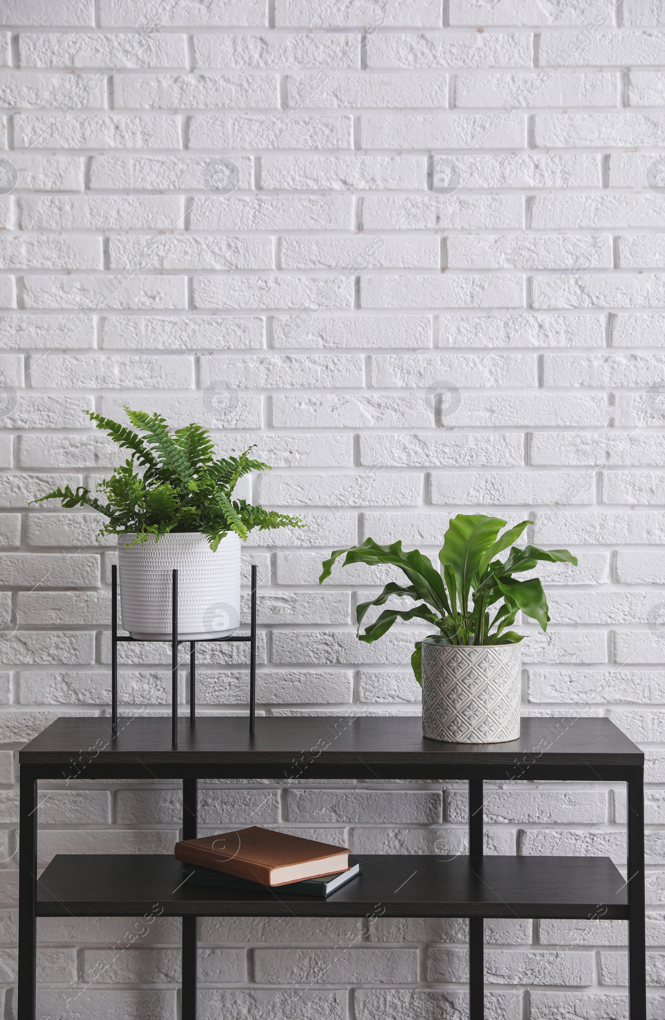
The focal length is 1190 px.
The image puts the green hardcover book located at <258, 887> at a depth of 1.50 m.
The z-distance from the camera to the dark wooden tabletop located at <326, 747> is 1.53 m.
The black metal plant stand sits 1.52 m from the camera.
